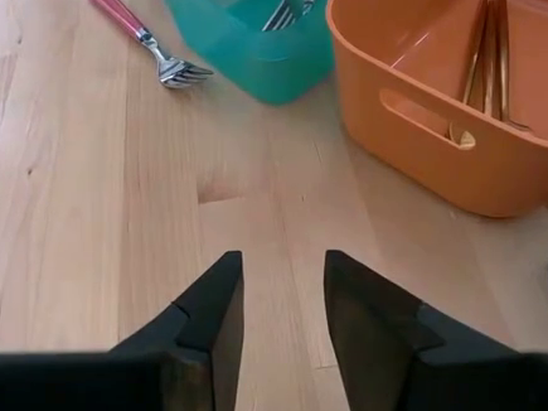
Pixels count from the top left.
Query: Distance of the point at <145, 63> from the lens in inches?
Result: 11.9
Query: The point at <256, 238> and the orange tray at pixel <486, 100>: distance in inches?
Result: 6.2
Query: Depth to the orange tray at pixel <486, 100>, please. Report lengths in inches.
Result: 9.7
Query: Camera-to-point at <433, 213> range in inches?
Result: 9.0
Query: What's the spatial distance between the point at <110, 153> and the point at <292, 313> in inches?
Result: 6.2
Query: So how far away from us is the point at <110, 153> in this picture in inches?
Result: 10.3
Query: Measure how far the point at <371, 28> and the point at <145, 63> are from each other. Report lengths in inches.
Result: 6.5
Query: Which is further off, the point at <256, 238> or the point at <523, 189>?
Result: point at <256, 238>
